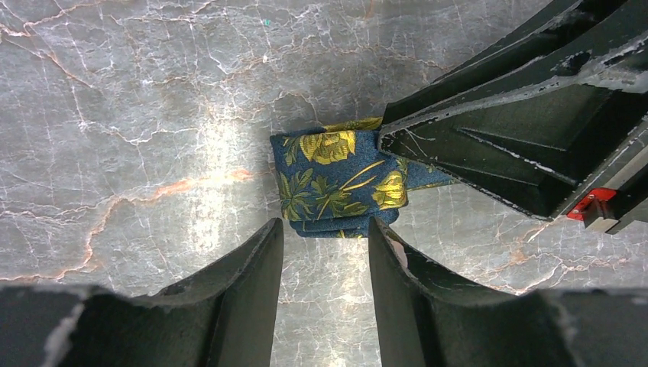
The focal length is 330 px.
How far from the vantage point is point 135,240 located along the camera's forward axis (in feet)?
0.606

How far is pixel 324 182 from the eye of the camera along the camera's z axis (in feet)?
0.506

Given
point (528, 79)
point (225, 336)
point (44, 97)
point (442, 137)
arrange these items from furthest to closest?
point (44, 97) > point (442, 137) > point (528, 79) > point (225, 336)

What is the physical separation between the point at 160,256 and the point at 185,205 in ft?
0.111

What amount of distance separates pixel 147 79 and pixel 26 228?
104 mm

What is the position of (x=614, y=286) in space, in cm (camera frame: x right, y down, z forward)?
(21.2, 7.6, 24.3)

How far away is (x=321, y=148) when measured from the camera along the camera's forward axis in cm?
15.2

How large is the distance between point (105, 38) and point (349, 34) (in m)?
0.125

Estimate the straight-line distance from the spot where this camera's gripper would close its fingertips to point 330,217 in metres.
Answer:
0.008

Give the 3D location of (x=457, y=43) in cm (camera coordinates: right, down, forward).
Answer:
(7.5, -8.2, 19.2)

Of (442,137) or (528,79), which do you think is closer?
(528,79)

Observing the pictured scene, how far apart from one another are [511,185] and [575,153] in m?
0.026

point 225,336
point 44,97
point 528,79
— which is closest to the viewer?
point 225,336

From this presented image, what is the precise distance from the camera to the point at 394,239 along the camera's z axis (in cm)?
11.3

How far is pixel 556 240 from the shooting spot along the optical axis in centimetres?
22.7

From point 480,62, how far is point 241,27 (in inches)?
4.68

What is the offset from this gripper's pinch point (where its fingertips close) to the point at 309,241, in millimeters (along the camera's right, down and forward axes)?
(-10, 16, 51)

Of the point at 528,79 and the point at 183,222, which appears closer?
the point at 528,79

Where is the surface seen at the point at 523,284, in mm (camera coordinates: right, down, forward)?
(136, 70, 230)

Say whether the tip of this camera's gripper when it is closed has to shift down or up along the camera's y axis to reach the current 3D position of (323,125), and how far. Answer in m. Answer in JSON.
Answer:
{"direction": "up", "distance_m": 0.052}

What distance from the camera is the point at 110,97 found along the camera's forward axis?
16.9 cm

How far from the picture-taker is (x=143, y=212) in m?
0.182

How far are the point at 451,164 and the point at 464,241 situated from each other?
3.50 inches

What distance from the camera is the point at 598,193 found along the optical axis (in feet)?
0.397

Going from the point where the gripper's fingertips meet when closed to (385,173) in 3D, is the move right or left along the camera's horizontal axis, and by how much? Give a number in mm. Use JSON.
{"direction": "right", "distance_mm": 28}

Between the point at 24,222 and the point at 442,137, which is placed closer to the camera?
the point at 442,137

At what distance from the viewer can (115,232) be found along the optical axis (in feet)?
0.597
